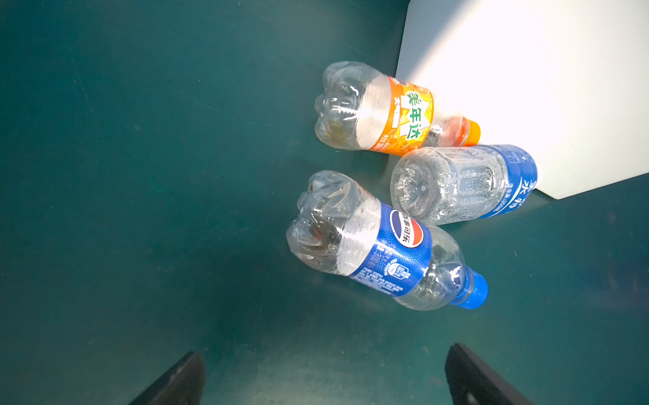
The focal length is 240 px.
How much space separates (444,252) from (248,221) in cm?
13.7

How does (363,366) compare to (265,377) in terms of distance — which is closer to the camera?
(265,377)

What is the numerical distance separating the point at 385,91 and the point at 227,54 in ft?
0.460

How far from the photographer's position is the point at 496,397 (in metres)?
0.063

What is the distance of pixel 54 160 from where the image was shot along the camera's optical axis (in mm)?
148

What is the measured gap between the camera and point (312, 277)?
0.178m

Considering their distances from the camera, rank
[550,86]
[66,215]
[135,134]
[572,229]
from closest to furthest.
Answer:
1. [66,215]
2. [135,134]
3. [550,86]
4. [572,229]

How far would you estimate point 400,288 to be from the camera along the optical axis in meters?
0.155

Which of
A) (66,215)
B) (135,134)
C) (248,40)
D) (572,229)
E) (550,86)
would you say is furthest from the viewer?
(572,229)

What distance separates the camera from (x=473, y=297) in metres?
0.175

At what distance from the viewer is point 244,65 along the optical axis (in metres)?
0.215

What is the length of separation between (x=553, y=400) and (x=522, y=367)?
44 millimetres

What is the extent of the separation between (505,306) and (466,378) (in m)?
0.212

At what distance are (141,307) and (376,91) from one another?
203 mm

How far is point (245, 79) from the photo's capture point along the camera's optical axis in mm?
211

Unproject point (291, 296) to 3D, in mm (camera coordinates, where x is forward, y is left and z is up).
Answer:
(169, 24, -64)

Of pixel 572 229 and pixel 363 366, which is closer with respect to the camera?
pixel 363 366

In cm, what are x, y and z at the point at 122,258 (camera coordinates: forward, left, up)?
(14.4, 12.4, -3.2)

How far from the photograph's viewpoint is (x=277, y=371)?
0.499 feet

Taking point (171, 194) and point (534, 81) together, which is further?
point (534, 81)

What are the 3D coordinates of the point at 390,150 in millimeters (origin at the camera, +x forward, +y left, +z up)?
(206, -56, 41)

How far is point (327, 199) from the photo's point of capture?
0.144 meters

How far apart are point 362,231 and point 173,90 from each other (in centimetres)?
17.6
